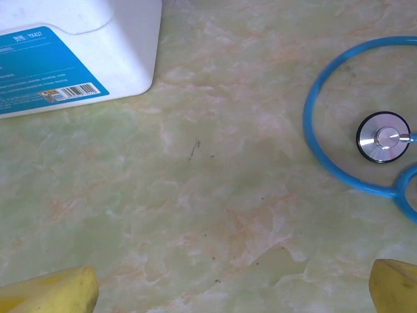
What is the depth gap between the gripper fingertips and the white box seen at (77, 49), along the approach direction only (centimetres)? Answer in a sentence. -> The forward distance from the fingertips along the gripper's axis to the white box seen at (77, 49) is 22.5 cm.
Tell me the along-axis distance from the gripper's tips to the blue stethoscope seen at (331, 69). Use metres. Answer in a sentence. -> The approach depth from the fingertips to the blue stethoscope seen at (331, 69) is about 0.246 m.
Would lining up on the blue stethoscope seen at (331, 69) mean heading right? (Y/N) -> Y
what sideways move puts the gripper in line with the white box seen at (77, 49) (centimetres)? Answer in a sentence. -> I need to move sideways to line up with the white box seen at (77, 49), and the move is 15.0 cm to the left.
